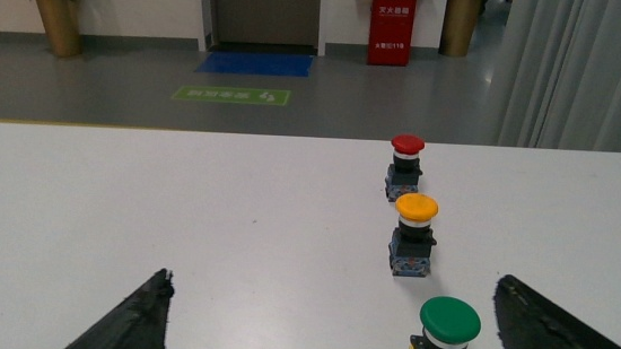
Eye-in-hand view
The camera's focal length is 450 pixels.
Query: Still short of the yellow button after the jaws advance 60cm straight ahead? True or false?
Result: false
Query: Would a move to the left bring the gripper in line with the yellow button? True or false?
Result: false
